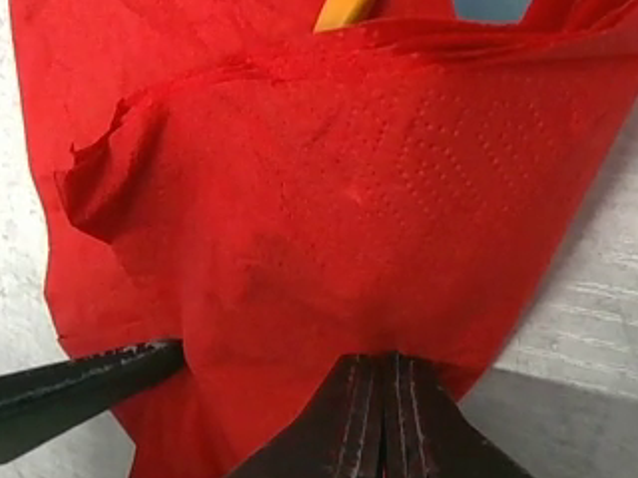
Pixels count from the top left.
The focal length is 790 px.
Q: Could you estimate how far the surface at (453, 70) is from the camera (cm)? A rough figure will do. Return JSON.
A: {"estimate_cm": 11}
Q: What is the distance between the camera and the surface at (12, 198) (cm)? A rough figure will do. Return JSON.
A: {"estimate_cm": 24}
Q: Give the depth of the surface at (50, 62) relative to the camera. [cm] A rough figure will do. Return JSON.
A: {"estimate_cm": 21}
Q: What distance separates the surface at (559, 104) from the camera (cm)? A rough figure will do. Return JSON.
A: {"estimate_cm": 11}
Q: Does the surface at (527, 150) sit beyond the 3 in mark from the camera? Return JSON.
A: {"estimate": true}
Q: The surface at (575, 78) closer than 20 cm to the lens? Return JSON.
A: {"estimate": true}
